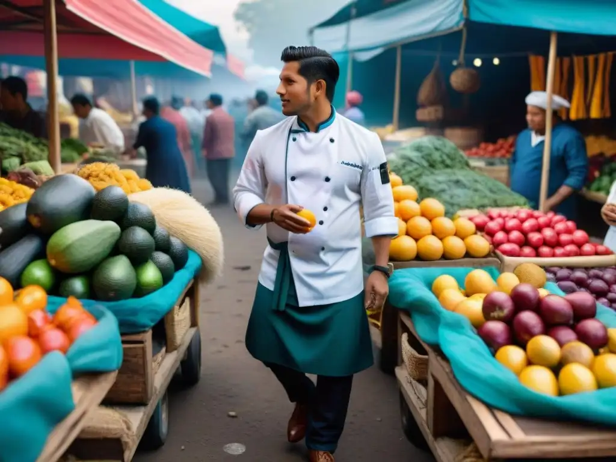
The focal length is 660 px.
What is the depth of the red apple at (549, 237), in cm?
455.5
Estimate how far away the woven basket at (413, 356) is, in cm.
316.4
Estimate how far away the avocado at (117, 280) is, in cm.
290.4
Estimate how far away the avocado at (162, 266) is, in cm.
329.9
